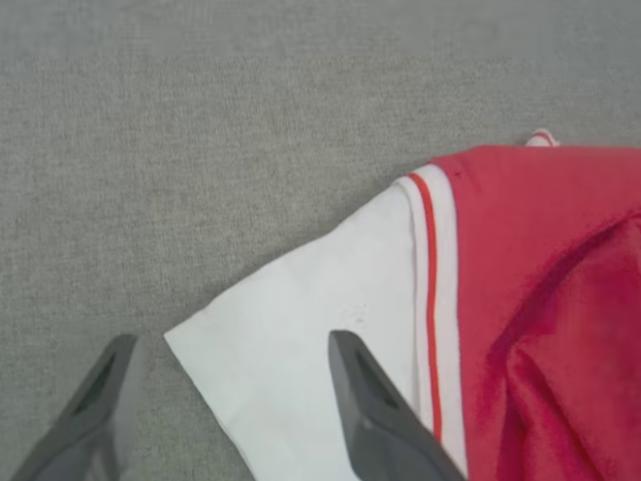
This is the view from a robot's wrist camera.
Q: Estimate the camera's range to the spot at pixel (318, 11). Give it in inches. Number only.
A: 10.3
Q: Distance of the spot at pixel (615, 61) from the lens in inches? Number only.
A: 12.0
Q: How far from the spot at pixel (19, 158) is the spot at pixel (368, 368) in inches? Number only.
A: 7.6
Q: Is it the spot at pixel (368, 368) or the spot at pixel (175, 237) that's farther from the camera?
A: spot at pixel (175, 237)
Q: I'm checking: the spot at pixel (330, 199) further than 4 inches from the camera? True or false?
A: true
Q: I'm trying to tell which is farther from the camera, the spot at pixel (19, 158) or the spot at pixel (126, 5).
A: spot at pixel (126, 5)
